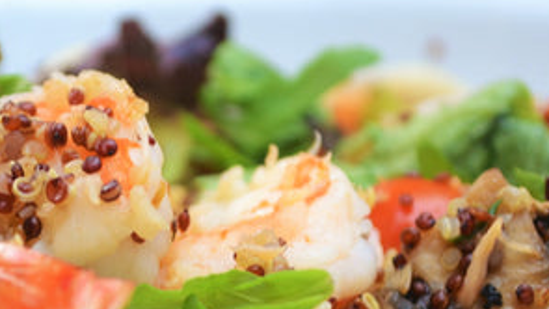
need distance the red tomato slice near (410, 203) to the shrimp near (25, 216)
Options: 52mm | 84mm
84mm
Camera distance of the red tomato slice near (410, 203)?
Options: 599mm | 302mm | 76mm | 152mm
302mm
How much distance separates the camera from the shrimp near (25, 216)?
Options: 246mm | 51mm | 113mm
246mm
